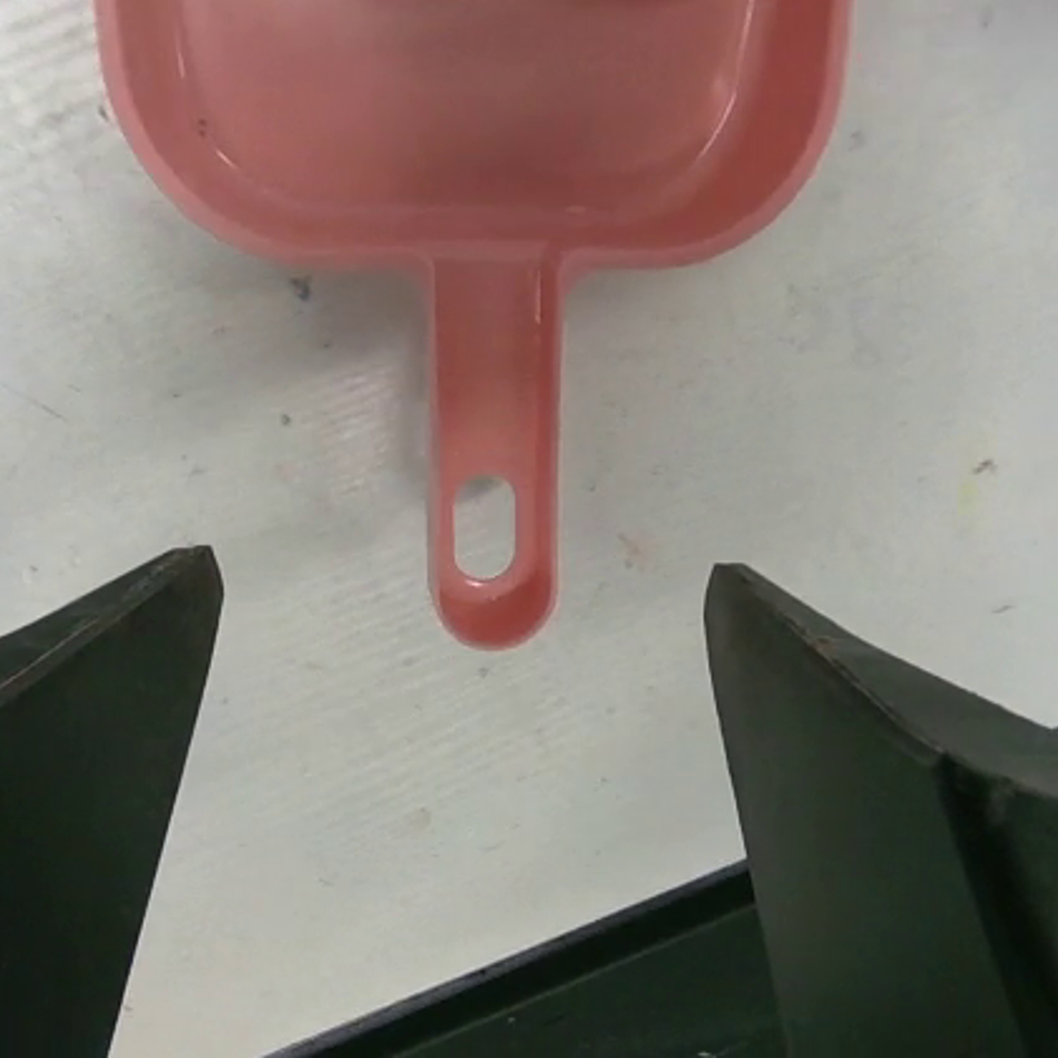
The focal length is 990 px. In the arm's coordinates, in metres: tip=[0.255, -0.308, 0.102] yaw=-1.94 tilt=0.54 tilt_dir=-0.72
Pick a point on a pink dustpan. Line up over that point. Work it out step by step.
Pink dustpan: at (370, 71)
Going straight down, the gripper lands at: (395, 397)
Error right in the picture: about -0.003 m
Error up in the picture: about 0.072 m
Picture right, in the arm's axes = (cos(yaw), sin(yaw)) = (cos(-1.94), sin(-1.94)) = (-0.361, -0.933)
Picture up, in the arm's axes = (-sin(yaw), cos(yaw)) = (0.933, -0.361)
Move = error right * picture right + error up * picture up = -0.003 * (-0.361, -0.933) + 0.072 * (0.933, -0.361) = (0.068, -0.023) m
Goal = tip + move = (0.255, -0.308) + (0.068, -0.023) = (0.323, -0.331) m
Distance to move = sqrt(0.068^2 + (-0.023)^2) = 0.072 m
Lined up already (within 0.02 m)? 0.072 >= 0.02, so no
